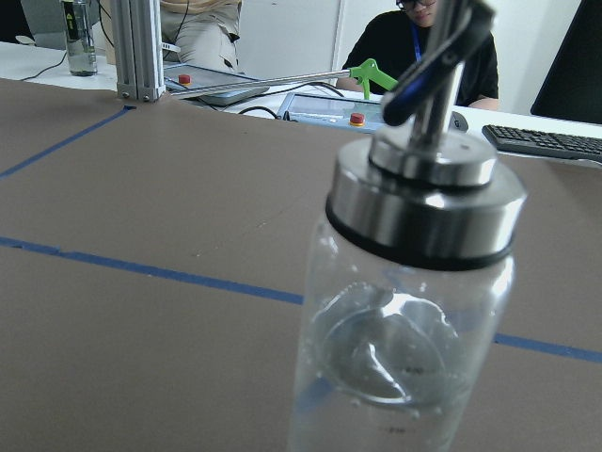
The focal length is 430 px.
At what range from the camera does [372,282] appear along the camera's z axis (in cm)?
11.1

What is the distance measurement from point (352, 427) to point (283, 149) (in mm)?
465

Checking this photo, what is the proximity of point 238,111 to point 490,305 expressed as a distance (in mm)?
965

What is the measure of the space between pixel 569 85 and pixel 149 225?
0.657 meters

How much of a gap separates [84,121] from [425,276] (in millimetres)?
591

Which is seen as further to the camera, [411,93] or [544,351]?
[544,351]

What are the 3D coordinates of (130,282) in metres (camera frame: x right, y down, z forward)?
(-0.125, 0.042, 0.315)

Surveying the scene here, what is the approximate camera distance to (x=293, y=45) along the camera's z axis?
241.7 cm

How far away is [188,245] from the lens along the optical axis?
0.362 meters

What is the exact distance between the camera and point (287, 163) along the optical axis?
53.0 centimetres

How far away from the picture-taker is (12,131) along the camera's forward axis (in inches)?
20.95

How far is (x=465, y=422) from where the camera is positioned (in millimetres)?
243

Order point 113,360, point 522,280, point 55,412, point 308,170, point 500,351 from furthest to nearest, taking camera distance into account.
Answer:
point 308,170 → point 522,280 → point 500,351 → point 113,360 → point 55,412

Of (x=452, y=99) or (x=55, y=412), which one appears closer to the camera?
(x=452, y=99)

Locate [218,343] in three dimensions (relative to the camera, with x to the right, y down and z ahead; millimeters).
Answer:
(-53, 75, 275)

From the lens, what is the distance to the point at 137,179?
45.5 centimetres

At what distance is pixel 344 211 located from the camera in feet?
0.367

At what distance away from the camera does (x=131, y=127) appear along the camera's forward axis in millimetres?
579

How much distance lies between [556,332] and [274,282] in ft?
0.686

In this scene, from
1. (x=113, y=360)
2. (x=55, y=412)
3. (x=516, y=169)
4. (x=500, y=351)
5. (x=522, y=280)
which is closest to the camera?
(x=55, y=412)

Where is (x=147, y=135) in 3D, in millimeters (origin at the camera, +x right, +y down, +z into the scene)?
(-200, -116, 563)

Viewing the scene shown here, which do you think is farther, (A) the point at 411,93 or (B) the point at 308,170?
(B) the point at 308,170

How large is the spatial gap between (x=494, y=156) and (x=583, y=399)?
23.5 cm
